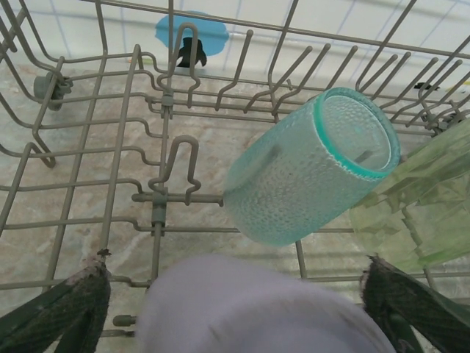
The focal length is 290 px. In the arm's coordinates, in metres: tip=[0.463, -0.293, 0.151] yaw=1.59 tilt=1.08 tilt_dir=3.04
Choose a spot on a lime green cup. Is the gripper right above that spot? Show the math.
Lime green cup: at (422, 213)
Going straight down, the gripper lands at: (195, 326)
Offset right in the image ≈ 0.132 m
Offset up in the image ≈ 0.057 m
Image right, in the arm's axes = (cos(yaw), sin(yaw)) = (cos(1.59), sin(1.59)) = (-0.019, 1.000)
Image up, in the arm's axes = (-sin(yaw), cos(yaw)) = (-1.000, -0.019)
Move = offset right × image right + offset up × image up = 0.132 × (-0.019, 1.000) + 0.057 × (-1.000, -0.019) = (-0.060, 0.131) m
Goal = tip + move = (0.463, -0.293) + (-0.060, 0.131) = (0.403, -0.162) m
Length of the move = √((-0.060)² + 0.131²) = 0.144 m
Lined up (within 0.02 m)? 0.144 ≥ 0.02, so no
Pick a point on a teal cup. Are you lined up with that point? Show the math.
Teal cup: at (308, 169)
Going straight down, the gripper lands at: (195, 326)
Offset right in the image ≈ 0.039 m
Offset up in the image ≈ 0.058 m
Image right, in the arm's axes = (cos(yaw), sin(yaw)) = (cos(1.59), sin(1.59)) = (-0.019, 1.000)
Image up, in the arm's axes = (-sin(yaw), cos(yaw)) = (-1.000, -0.019)
Move = offset right × image right + offset up × image up = 0.039 × (-0.019, 1.000) + 0.058 × (-1.000, -0.019) = (-0.059, 0.038) m
Goal = tip + move = (0.463, -0.293) + (-0.059, 0.038) = (0.404, -0.255) m
Length of the move = √((-0.059)² + 0.038²) = 0.070 m
Lined up (within 0.02 m)? 0.070 ≥ 0.02, so no
